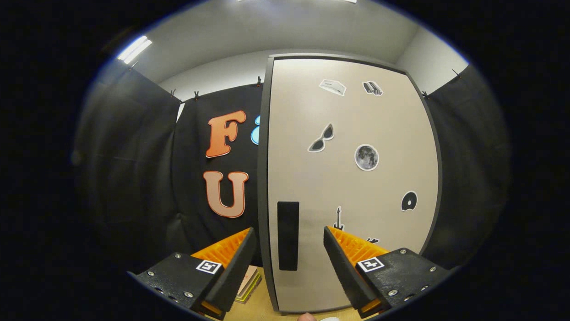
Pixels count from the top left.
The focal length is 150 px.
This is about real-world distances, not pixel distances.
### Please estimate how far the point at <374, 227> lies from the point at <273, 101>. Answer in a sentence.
The distance separating the point at <374, 227> and the point at <273, 101> is roughly 29.5 centimeters.

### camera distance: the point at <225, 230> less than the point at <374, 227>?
no

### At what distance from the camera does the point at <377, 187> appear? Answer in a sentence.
From the look of it, the point at <377, 187> is 20.0 centimeters from the camera.

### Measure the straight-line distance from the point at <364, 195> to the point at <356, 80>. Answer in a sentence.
The distance of the point at <364, 195> from the point at <356, 80> is about 24.5 centimeters.

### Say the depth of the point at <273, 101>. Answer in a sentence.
The range from the camera to the point at <273, 101> is 23.6 centimeters.

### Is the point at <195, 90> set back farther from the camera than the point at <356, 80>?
yes

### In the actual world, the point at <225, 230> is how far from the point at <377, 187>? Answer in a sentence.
Measured point to point, the point at <225, 230> and the point at <377, 187> are 83.8 centimeters apart.

